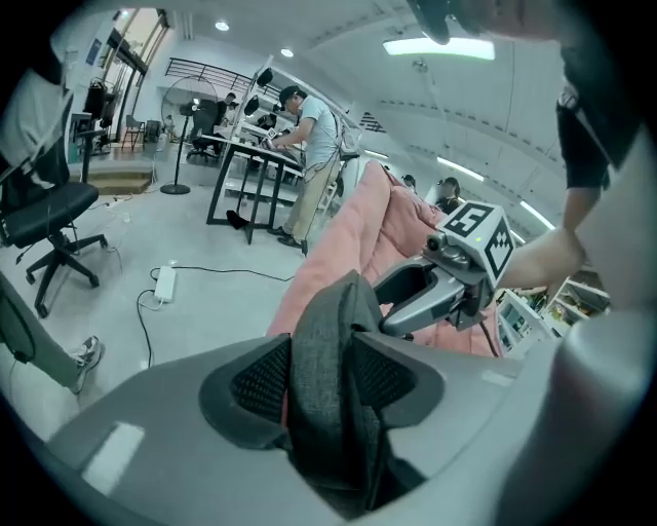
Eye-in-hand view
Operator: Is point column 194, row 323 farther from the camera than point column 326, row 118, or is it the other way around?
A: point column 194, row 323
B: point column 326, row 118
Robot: B
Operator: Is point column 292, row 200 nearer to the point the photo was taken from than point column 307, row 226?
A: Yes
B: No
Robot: B
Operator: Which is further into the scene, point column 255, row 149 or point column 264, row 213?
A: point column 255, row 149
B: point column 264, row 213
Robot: B
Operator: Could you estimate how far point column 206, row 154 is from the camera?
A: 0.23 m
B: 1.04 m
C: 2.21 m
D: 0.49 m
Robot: C
